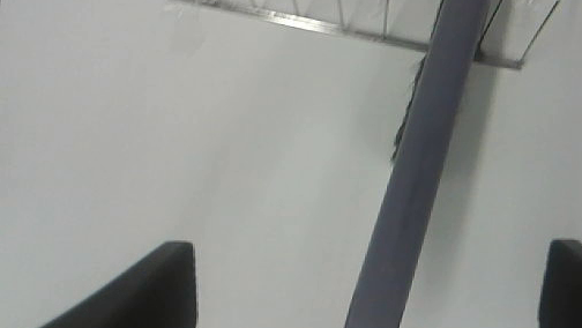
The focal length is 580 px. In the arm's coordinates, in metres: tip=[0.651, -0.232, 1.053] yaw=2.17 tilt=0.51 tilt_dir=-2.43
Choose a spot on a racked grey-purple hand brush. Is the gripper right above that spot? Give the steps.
Racked grey-purple hand brush: pixel (428, 140)
Where the gripper would land: (381, 240)
Offset right in the picture ≈ 0.027 m
Offset up in the picture ≈ 0.057 m
Picture right, in the arm's axes = (cos(yaw), sin(yaw)) = (cos(2.17), sin(2.17)) = (-0.564, 0.826)
Picture up, in the arm's axes = (-sin(yaw), cos(yaw)) = (-0.826, -0.564)
Move = offset right · picture right + offset up · picture up = 0.027 · (-0.564, 0.826) + 0.057 · (-0.826, -0.564) = (-0.062, -0.010) m
Goal = tip + move = (0.651, -0.232) + (-0.062, -0.010) = (0.589, -0.242) m
Length of the move = √((-0.062)² + (-0.010)²) = 0.063 m
Lined up (within 0.02 m)? 0.063 ≥ 0.02, so no
